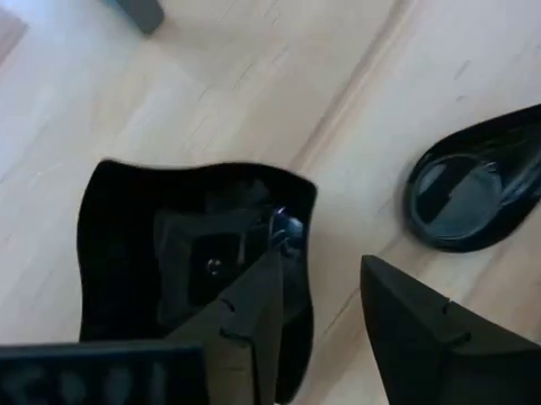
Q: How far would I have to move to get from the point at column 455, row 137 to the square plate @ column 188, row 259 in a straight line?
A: 13.3 centimeters.
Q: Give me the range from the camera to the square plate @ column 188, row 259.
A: 15.7 centimeters.
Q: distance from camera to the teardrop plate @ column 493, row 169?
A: 16.2 centimeters.
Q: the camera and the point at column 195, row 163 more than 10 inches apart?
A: No.
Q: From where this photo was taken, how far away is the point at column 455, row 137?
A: 16.5 centimeters.
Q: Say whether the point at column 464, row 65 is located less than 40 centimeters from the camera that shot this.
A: Yes.
